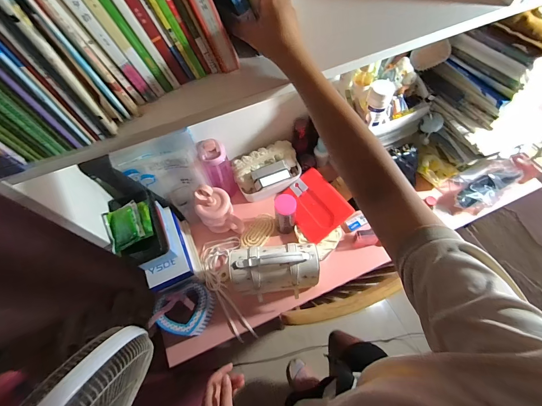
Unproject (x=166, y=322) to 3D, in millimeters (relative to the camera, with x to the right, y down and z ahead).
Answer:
(-240, 275, 645)

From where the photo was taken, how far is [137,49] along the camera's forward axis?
341 millimetres

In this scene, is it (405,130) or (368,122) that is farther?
(405,130)

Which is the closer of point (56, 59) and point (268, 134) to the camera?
point (56, 59)

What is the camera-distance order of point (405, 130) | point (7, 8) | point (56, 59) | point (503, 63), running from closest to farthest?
point (7, 8) → point (56, 59) → point (503, 63) → point (405, 130)

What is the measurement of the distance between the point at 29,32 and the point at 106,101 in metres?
0.097

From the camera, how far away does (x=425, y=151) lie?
0.800 meters

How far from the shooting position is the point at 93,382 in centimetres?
43.5

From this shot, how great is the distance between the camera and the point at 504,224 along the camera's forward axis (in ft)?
3.526

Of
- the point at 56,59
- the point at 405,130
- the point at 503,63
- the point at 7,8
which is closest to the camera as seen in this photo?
the point at 7,8

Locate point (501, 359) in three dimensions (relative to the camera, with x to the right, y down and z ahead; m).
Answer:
(0.160, 0.109, 0.190)

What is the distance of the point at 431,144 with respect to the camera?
2.808 ft

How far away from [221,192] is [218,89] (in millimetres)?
344

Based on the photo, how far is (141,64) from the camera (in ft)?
1.163

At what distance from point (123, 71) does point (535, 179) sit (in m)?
1.129

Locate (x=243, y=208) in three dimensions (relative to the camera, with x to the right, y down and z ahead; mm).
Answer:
(-85, 16, 843)

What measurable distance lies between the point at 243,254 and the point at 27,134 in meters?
0.411

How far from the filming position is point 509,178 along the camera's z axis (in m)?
0.780

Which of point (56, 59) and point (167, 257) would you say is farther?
point (167, 257)

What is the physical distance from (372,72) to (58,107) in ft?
1.936

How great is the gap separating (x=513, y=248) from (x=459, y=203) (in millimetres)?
589

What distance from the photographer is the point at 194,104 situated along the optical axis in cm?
43.0

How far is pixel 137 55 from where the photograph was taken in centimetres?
34.5
